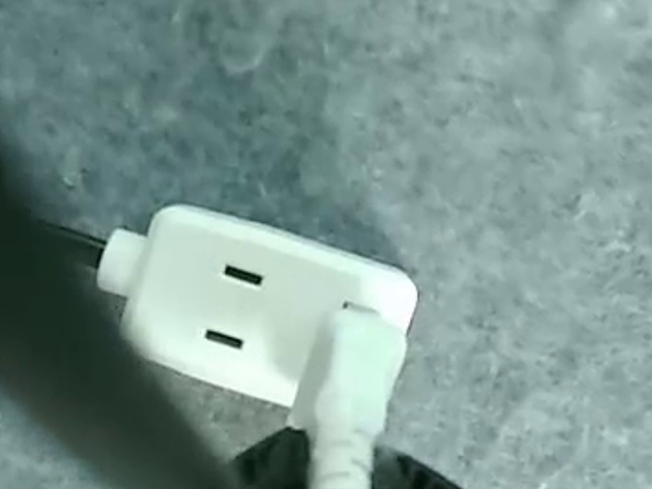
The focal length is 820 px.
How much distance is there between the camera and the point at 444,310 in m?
0.12

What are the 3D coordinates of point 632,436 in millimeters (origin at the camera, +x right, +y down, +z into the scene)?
(48, 30, 125)

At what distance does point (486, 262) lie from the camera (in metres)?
0.12

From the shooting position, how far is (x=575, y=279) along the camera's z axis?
0.12m

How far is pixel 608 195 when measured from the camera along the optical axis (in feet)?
0.38

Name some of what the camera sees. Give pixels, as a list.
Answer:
- white plug (348, 374)

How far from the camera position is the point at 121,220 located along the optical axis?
0.12m

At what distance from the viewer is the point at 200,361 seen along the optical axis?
12.8 centimetres

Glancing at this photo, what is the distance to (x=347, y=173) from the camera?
118mm

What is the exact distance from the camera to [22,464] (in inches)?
5.28

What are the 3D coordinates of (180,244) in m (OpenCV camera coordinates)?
(-0.021, 0.000, 0.123)

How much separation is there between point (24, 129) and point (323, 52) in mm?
42

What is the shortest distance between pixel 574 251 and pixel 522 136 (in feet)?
0.06

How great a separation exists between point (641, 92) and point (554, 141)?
0.01 meters

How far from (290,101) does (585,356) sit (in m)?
0.06
